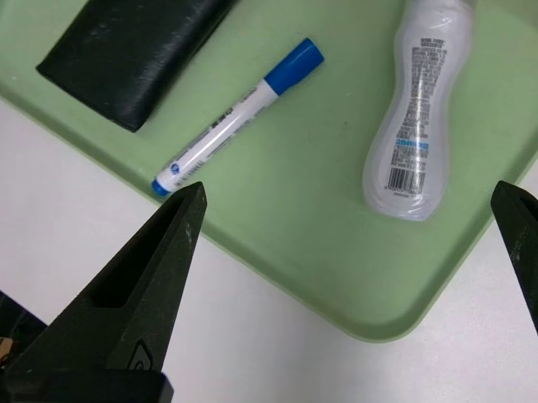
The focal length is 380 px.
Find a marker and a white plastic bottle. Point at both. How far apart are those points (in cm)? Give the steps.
Marker: pixel (301, 62), depth: about 23.3 cm
White plastic bottle: pixel (406, 169), depth: about 20.7 cm
Offset in the image plane: about 9.1 cm
Depth offset = 23.3 - 20.7 = 2.6 cm
Straight-line distance = sqrt(offset in the image plane^2 + depth offset^2) = sqrt(9.1^2 + 2.6^2) = 9.5 cm
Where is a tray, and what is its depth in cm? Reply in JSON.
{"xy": [365, 264], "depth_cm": 25.1}
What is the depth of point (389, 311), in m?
0.252
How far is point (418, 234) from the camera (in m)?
0.245
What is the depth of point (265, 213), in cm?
25.9
